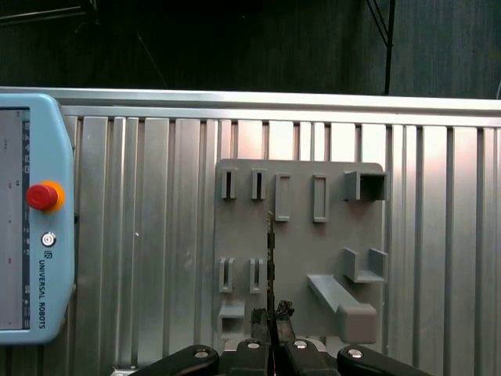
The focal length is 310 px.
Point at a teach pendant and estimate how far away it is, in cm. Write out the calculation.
Pixel: (31, 228)
Endpoints: (37, 93), (37, 343)
Size in the image = 343 − 93 = 250 px
Actual size ≈ 29.0 cm
Distance from the camera = focal length × actual size / size in the image = 310 × 29.0 / 250 = 36.0 cm
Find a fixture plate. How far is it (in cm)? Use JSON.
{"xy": [297, 234], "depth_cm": 38.5}
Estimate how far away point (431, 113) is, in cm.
40.0
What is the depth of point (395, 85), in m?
1.225
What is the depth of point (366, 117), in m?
0.395
